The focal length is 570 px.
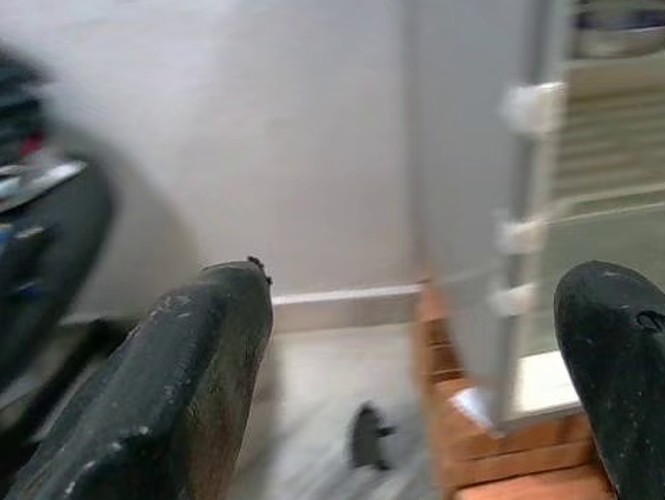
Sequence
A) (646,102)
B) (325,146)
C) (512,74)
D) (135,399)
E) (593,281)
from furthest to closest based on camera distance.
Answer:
(325,146) → (646,102) → (512,74) → (593,281) → (135,399)

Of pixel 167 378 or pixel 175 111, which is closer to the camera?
pixel 167 378

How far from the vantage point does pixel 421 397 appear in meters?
1.009

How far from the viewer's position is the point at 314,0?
0.838 metres

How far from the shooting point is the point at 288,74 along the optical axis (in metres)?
0.887

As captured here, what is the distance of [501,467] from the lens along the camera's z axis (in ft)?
2.591

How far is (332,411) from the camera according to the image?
1.010m

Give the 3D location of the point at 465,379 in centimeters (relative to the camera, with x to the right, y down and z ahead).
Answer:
(18.9, 18.5, 78.9)

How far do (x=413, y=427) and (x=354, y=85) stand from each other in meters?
0.580

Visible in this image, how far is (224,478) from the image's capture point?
0.081 m

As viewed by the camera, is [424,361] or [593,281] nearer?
[593,281]

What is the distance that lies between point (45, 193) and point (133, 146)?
0.191m

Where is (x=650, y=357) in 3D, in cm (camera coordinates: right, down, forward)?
(4.0, 1.3, 6.7)

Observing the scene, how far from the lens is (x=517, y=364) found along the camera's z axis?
633 millimetres

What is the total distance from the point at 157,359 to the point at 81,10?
936 millimetres

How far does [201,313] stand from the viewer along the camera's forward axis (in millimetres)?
74

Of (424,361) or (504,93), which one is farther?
(424,361)

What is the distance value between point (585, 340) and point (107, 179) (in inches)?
33.84

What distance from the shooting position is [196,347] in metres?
0.068

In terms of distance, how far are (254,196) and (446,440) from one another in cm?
51.6

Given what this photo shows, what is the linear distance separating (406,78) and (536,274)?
457mm

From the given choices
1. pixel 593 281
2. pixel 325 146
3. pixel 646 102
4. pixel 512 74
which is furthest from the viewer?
pixel 325 146

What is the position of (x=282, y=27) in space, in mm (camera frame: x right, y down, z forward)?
(-74, -333, 855)
